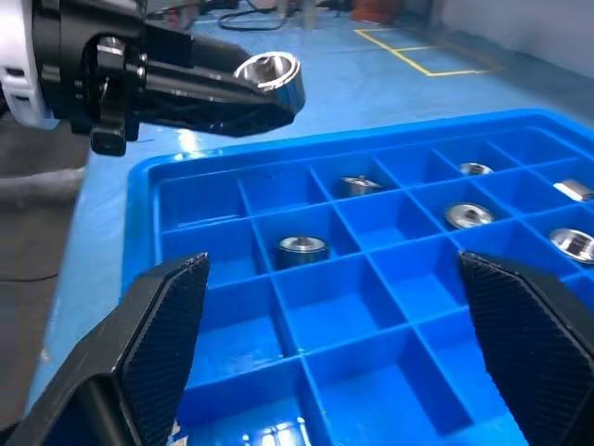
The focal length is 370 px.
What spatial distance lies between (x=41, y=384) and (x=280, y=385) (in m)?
0.132

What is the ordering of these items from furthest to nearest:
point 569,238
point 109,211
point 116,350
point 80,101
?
point 109,211, point 569,238, point 80,101, point 116,350

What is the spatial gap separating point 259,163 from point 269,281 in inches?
3.90

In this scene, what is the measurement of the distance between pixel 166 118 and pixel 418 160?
211 millimetres

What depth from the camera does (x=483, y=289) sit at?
91 mm

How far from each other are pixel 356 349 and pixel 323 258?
67mm

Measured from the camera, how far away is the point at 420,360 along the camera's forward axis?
172 mm

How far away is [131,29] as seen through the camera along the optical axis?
0.149 m

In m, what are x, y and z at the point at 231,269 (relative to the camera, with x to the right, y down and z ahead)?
(-0.037, 0.032, 0.237)

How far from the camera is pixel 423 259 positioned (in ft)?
0.754

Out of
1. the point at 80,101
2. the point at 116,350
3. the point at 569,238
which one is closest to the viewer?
the point at 116,350

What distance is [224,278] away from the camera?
233mm

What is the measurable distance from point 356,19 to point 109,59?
3.043 feet

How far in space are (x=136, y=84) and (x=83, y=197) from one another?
0.229 m

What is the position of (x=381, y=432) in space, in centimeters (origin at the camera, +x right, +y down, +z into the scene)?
(4.2, 9.7, 16.6)

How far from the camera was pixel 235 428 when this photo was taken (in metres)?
0.165

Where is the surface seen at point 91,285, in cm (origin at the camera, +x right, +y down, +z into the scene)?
(-13.5, 4.5, 25.2)

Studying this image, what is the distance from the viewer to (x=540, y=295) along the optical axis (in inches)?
2.83

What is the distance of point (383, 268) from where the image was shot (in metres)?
0.222

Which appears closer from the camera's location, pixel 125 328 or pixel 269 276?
pixel 125 328

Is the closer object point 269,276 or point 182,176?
point 269,276

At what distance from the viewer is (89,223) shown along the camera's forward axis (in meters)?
0.307

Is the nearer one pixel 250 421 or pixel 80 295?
pixel 250 421
